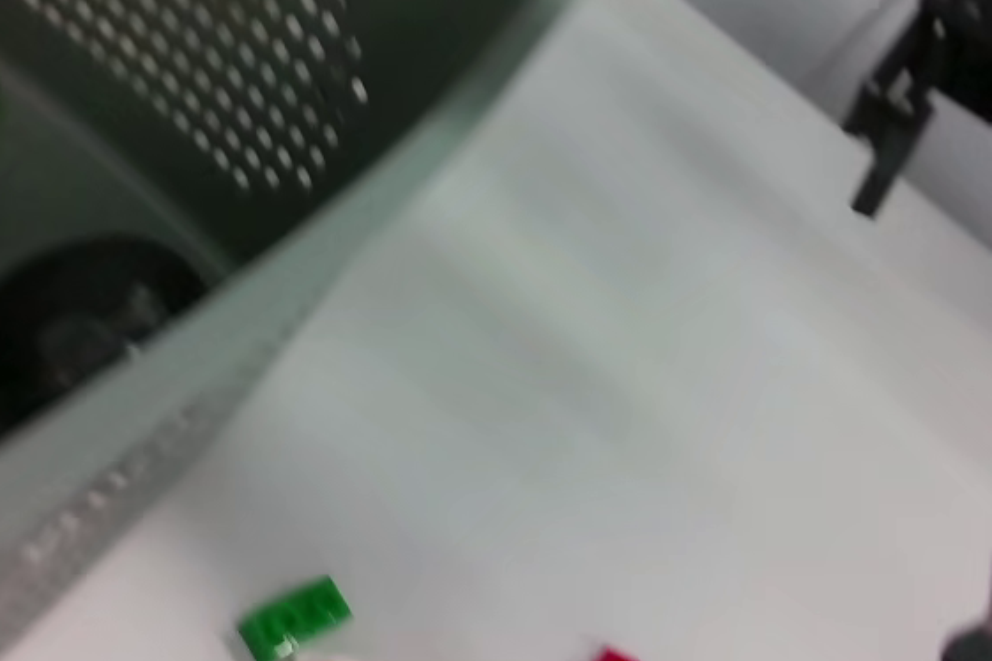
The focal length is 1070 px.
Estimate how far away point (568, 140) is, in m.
0.592
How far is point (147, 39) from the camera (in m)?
0.378
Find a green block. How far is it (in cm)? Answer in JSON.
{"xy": [310, 610], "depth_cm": 32.0}
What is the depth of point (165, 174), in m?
0.397
